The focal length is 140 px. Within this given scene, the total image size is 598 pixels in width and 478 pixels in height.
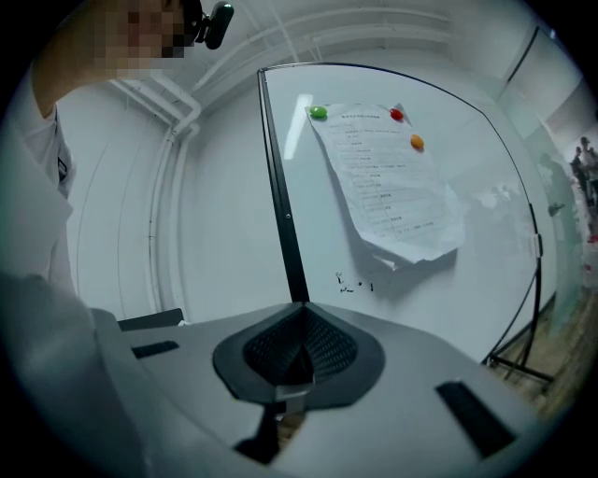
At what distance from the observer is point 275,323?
0.08 metres

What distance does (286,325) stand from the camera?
0.09 m

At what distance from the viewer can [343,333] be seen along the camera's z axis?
0.208 ft

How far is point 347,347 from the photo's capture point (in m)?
0.06
